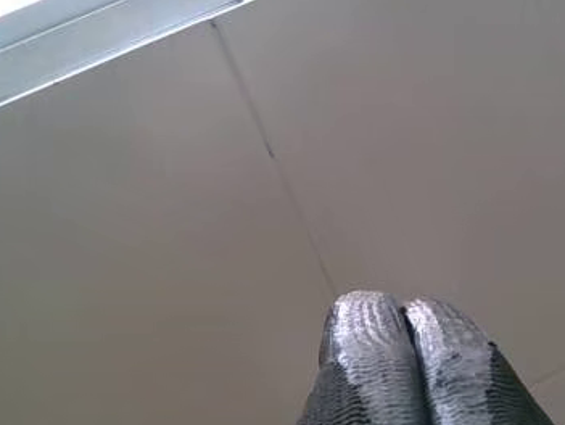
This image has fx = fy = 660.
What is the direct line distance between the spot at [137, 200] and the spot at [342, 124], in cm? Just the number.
10
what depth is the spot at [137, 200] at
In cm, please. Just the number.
31
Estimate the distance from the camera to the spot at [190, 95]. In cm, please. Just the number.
31
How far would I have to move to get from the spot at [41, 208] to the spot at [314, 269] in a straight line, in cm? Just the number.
13
